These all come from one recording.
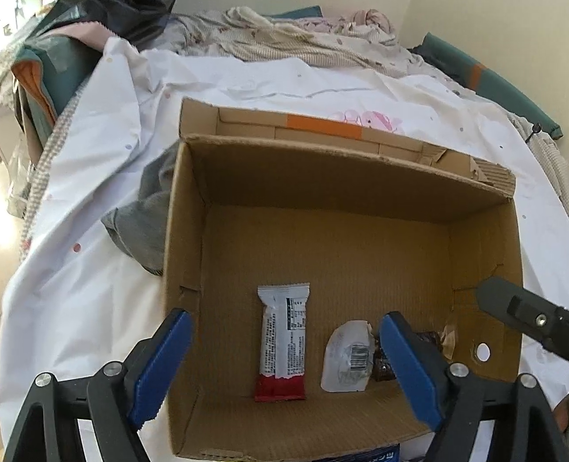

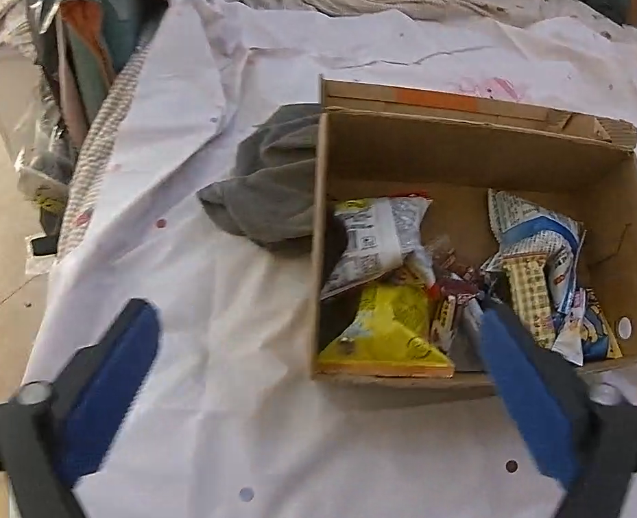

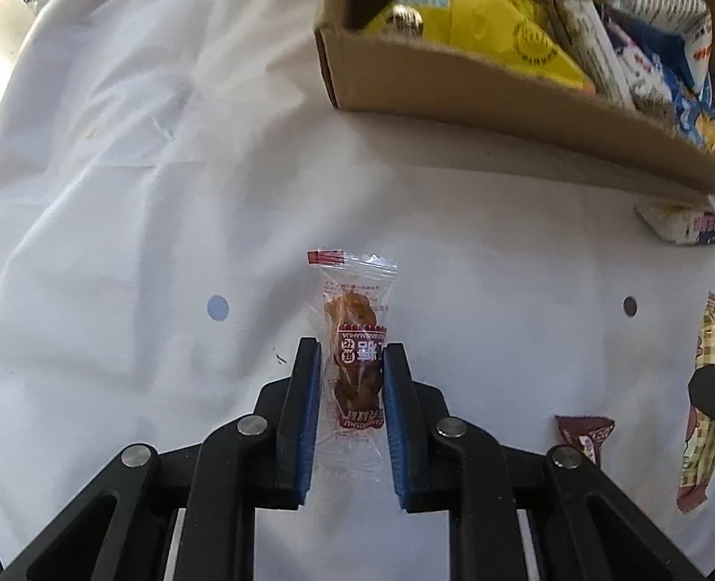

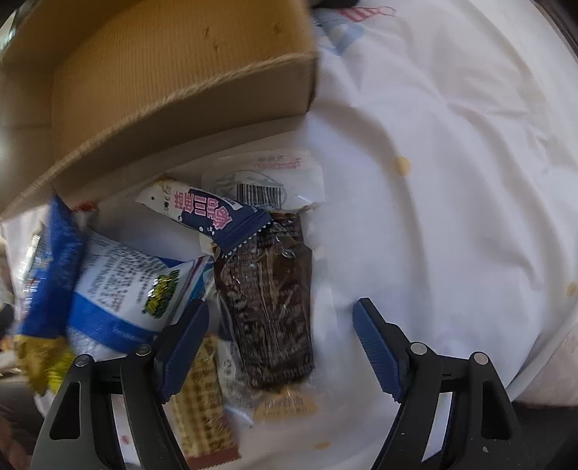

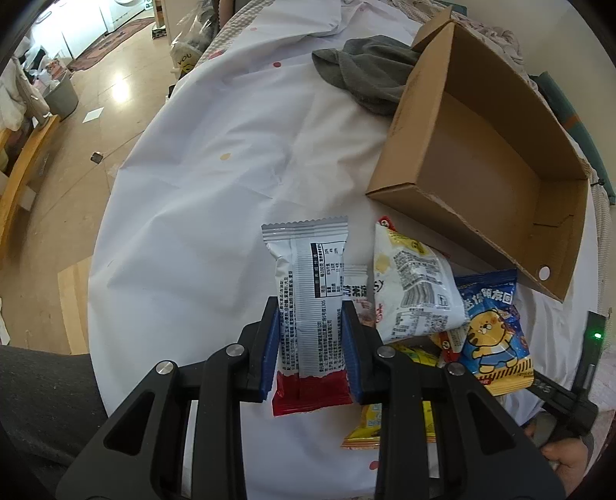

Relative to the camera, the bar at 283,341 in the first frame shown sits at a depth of 8.2 inches.
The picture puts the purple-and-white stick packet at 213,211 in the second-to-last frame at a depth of 4.5 inches.
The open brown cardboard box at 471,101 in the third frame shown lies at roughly 4.9 inches from the camera.
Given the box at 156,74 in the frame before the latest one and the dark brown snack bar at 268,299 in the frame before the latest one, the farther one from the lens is the box.
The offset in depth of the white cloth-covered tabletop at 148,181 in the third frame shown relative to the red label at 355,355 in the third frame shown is 1.3 inches.
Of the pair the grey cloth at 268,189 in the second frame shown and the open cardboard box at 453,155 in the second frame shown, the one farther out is the grey cloth.
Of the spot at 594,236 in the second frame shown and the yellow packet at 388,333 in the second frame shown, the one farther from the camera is the spot at 594,236 in the second frame shown.
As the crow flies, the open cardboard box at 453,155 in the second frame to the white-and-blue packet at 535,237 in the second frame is 3.8 inches.
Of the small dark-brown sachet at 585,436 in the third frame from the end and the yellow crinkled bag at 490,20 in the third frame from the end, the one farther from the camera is the small dark-brown sachet.
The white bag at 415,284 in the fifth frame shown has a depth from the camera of 5.7 inches.
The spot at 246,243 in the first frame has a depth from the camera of 9.3 inches.
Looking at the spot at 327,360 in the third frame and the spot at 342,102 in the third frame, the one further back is the spot at 342,102 in the third frame.
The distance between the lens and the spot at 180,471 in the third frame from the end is 2.7 inches.
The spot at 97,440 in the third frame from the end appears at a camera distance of 5.2 inches.
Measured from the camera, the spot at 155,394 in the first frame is 2.7 inches away.
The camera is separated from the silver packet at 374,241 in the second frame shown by 11.5 inches.
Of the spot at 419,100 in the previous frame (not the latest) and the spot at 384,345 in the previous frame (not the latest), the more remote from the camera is the spot at 419,100 in the previous frame (not the latest).
